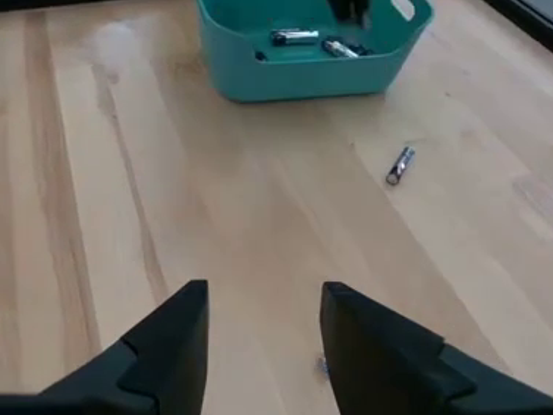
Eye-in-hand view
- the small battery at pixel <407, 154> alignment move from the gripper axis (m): 0.144 right and 0.038 down
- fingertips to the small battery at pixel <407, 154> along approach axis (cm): 30.0
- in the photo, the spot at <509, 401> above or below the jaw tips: below
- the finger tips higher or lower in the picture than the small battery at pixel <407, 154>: lower
